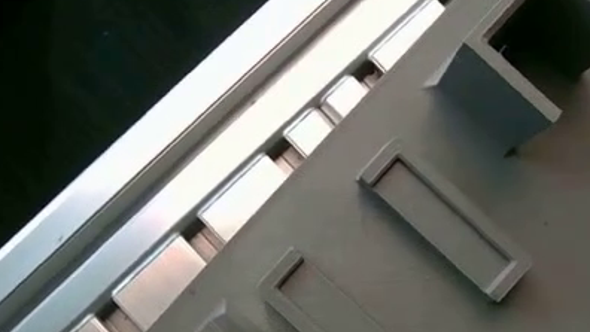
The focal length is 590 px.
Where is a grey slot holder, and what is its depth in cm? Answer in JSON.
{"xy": [404, 180], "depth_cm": 18.4}
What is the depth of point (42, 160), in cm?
99.0
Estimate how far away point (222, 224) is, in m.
0.198
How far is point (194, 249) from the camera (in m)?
0.200
